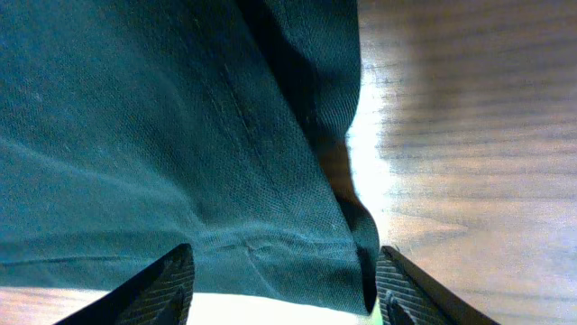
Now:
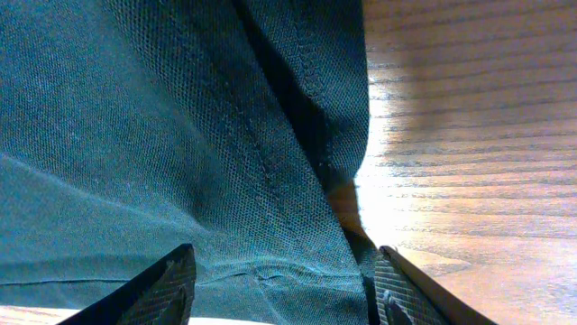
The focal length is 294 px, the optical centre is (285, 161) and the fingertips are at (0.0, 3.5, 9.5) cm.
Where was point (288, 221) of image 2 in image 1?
[272, 180]
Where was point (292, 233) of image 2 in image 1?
[277, 194]
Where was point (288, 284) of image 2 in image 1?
[279, 255]
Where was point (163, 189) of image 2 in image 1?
[136, 150]
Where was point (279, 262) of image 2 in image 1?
[269, 231]
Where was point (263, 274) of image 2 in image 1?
[252, 245]
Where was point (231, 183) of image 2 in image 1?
[206, 137]
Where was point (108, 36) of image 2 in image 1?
out of view
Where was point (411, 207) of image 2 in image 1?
[407, 168]
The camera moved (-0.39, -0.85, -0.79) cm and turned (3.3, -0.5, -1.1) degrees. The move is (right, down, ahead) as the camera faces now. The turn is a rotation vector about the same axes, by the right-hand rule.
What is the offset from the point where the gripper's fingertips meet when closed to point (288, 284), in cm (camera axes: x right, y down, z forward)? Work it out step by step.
Same point in image 1: (279, 255)
Lens distortion: small, but there's too little parallax to triangulate reliably
Depth by eye ~ 14.5 cm
Right of the camera = (x - centre x) * depth / focal length = (288 - 285) * 14.5 / 294 = 0.1 cm
Down from the camera = (y - centre y) * depth / focal length = (284 - 161) * 14.5 / 294 = 6.1 cm
Offset = (right, down, depth) - fingertips = (0.1, 6.1, 14.5) - (0.0, 3.5, 9.5) = (0.1, 2.6, 5.0) cm
Between the fingers? no
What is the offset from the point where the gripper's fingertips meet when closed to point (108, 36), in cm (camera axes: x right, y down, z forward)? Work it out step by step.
Same point in image 1: out of view, so can't triangulate
Depth by eye ~ 8.5 cm
Right of the camera = (x - centre x) * depth / focal length = (108 - 285) * 8.5 / 294 = -5.1 cm
Down from the camera = (y - centre y) * depth / focal length = (36 - 161) * 8.5 / 294 = -3.6 cm
Offset = (right, down, depth) - fingertips = (-5.1, -3.6, 8.5) - (0.0, 3.5, 9.5) = (-5.1, -7.1, -1.0) cm
Between the fingers? no
